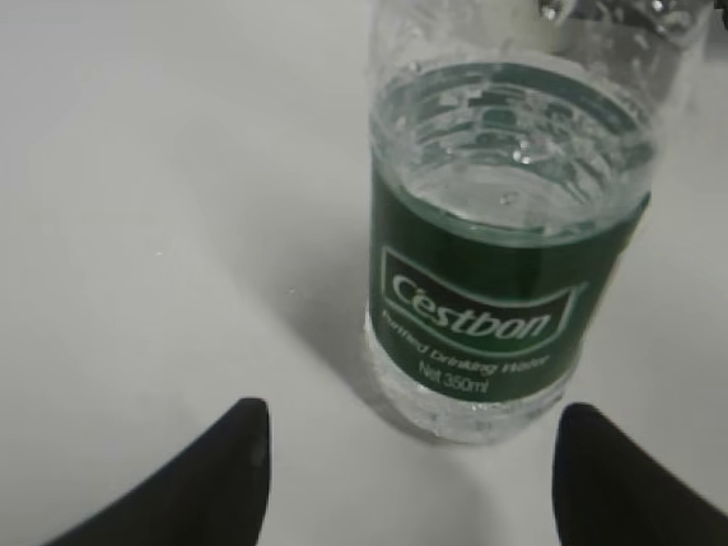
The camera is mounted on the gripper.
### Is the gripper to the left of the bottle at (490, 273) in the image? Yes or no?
Yes.

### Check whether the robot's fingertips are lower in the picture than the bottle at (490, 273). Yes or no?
Yes.

